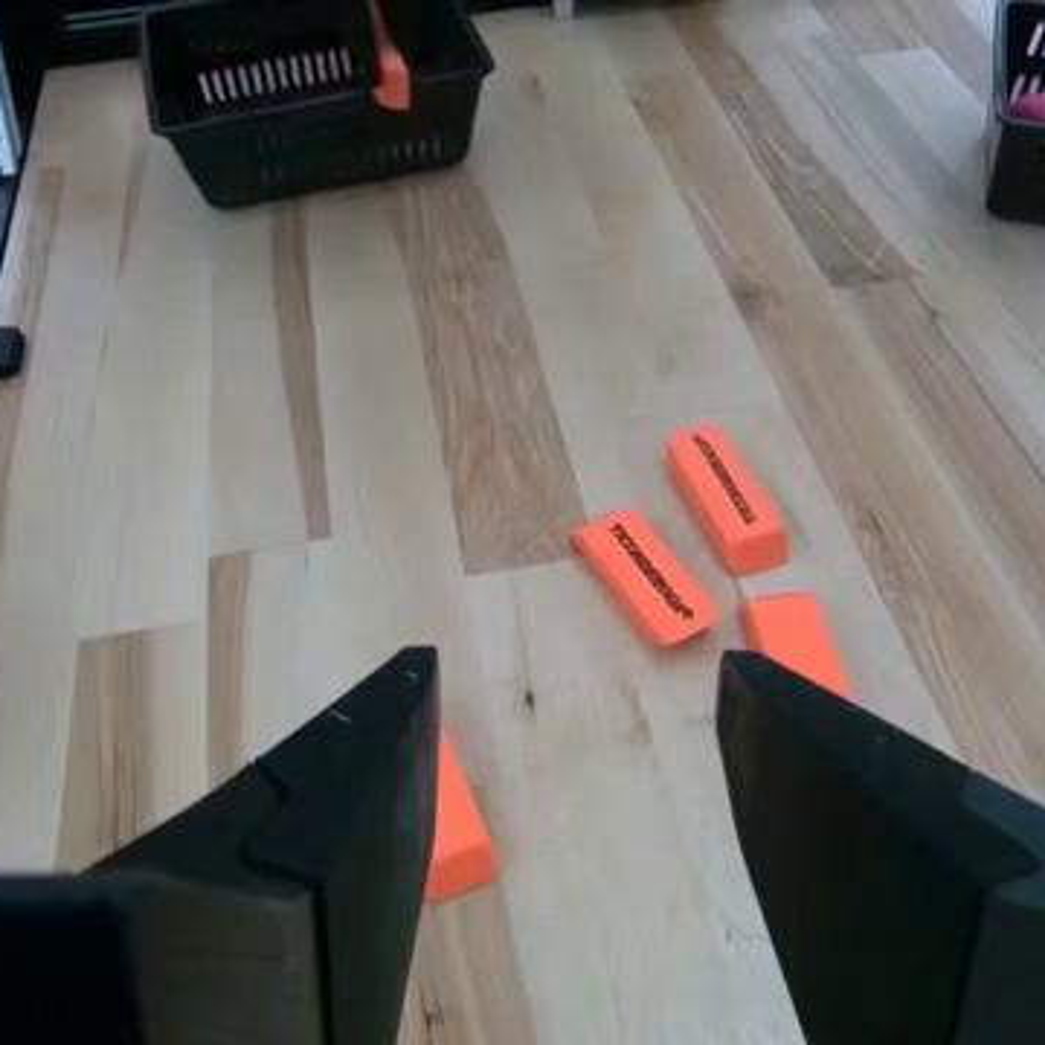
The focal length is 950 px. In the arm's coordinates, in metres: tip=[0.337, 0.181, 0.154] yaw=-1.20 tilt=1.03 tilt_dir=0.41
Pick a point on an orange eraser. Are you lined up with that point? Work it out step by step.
Orange eraser: at (660, 596)
Spot straight below the gripper: (577, 1009)
Error right in the image ≈ 0.032 m
Error up in the image ≈ 0.116 m
Image right, in the arm's axes = (cos(yaw), sin(yaw)) = (cos(-1.20), sin(-1.20)) = (0.362, -0.932)
Image up, in the arm's axes = (-sin(yaw), cos(yaw)) = (0.932, 0.362)
Move = error right × image right + error up × image up = 0.032 × (0.362, -0.932) + 0.116 × (0.932, 0.362) = (0.120, 0.012) m
Target = tip + move = (0.337, 0.181) + (0.120, 0.012) = (0.457, 0.193) m
Length of the move = √(0.120² + 0.012²) = 0.121 m
Lined up (within 0.02 m)? 0.121 ≥ 0.02, so no
